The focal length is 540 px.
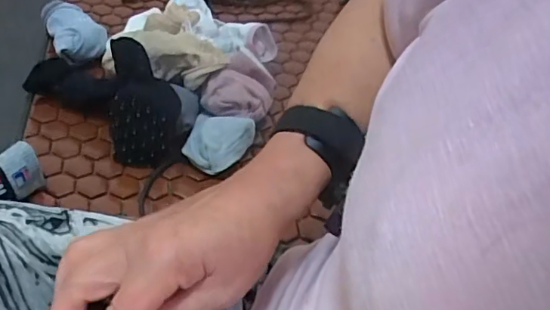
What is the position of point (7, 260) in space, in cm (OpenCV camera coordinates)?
(-17.7, 6.9, 34.1)

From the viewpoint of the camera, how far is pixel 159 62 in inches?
24.59

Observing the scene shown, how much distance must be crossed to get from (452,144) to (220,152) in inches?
16.56

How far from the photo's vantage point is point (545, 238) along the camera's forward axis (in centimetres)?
15.8

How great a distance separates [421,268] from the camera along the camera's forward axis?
181mm

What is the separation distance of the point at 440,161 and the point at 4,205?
31.4cm

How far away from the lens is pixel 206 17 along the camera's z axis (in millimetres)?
728

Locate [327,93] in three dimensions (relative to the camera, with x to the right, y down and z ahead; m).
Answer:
(0.034, -0.042, 0.370)

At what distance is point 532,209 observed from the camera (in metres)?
0.163

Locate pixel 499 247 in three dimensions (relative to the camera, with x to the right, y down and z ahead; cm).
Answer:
(6.5, 2.7, 16.7)

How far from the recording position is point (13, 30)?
0.760m

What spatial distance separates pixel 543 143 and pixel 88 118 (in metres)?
0.555

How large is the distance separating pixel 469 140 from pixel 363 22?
22.5 centimetres

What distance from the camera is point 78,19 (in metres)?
0.687

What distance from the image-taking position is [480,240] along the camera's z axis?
17.0 cm

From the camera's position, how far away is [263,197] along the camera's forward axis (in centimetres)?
32.2

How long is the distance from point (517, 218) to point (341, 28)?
25.6cm
